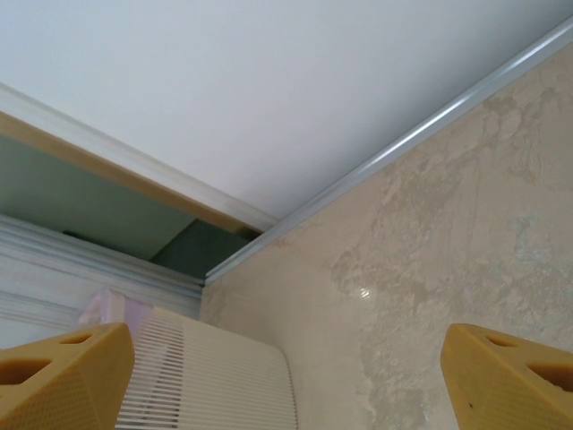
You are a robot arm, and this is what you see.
The spot at pixel column 510, row 38 lies at roughly 51 centimeters from the camera.
In this photo, of the spot at pixel column 86, row 177 and the spot at pixel column 225, row 194, the one closer to the camera is the spot at pixel column 225, row 194.
The scene depth at the spot at pixel column 141, row 220 is 324 centimeters.
Of the spot at pixel column 460, row 336 and the spot at pixel column 350, row 20, nearest the camera position is the spot at pixel column 460, row 336.
Relative to the camera, the spot at pixel column 541, row 381 sits at a depth of 6 centimeters.
